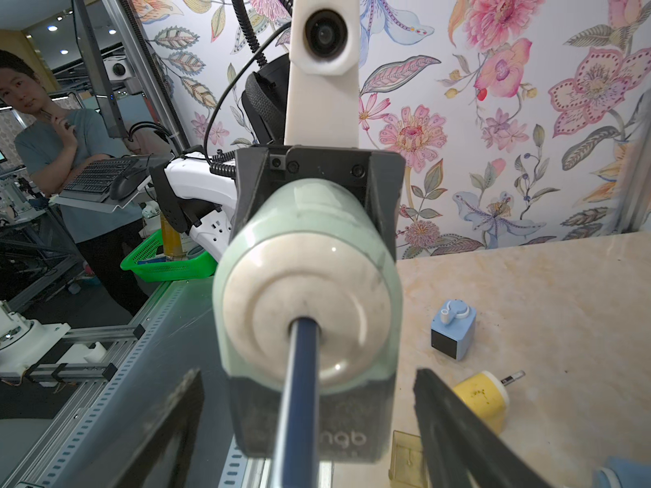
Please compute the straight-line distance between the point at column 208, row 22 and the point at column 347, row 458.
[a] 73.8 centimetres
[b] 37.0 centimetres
[a]

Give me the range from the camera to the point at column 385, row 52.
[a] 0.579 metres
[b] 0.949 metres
[a]

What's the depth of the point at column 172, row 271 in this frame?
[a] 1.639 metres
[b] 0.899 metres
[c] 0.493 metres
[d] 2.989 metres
[b]

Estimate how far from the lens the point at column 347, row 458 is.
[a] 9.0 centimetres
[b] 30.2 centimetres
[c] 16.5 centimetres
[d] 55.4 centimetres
[a]

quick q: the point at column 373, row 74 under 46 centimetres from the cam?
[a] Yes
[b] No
[b]

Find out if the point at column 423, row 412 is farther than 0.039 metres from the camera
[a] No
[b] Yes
[b]

